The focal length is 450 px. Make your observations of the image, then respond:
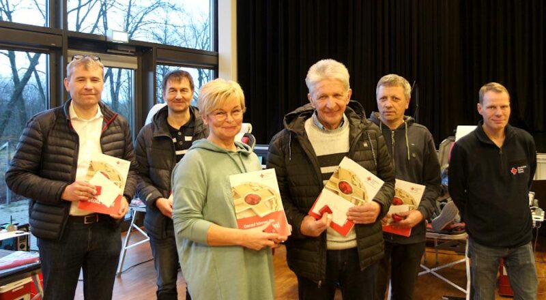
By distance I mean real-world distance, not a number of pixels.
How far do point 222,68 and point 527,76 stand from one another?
3.84 m

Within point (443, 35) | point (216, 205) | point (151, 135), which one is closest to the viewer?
point (216, 205)

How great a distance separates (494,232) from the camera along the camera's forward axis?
221cm

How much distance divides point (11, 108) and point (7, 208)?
0.93 m

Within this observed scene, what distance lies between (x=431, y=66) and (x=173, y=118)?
4.28 m

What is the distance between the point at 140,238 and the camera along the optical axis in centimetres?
493

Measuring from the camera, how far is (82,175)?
1.88 metres

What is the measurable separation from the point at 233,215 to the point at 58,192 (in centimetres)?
81

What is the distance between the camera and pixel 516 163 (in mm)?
2223

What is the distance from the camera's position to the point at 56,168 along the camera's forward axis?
185 centimetres

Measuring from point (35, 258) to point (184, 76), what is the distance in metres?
1.34

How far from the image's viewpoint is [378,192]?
1.75 m

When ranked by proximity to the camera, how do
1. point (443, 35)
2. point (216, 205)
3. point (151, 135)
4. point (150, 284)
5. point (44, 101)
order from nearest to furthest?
1. point (216, 205)
2. point (151, 135)
3. point (150, 284)
4. point (44, 101)
5. point (443, 35)

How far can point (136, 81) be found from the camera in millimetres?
5281

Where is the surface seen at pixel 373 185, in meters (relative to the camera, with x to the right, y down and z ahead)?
(0.38, 0.13, 1.69)

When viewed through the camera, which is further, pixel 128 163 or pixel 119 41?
pixel 119 41

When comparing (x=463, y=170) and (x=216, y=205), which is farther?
(x=463, y=170)

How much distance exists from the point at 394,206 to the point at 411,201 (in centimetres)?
8

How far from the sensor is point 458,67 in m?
5.58

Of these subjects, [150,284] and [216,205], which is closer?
[216,205]

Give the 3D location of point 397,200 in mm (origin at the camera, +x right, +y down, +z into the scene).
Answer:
(585, 239, 2117)

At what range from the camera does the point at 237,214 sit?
141 centimetres

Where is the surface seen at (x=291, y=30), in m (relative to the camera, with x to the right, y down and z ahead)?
(0.26, -1.65, 6.21)
